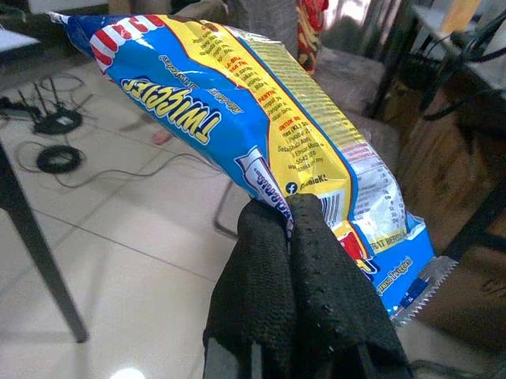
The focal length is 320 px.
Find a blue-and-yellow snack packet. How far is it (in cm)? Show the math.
Location: (277, 125)
Edges: (138, 15), (442, 269)
Size in pixels = sqrt((442 - 138)**2 + (269 - 15)**2) = 396 px
Actual size ~ 14.9 cm
Distance from the camera = focal length * actual size / size in pixels = 320 * 14.9 / 396 = 12.0 cm
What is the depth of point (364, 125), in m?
0.999
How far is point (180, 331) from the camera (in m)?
0.836
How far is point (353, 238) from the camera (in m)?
0.121
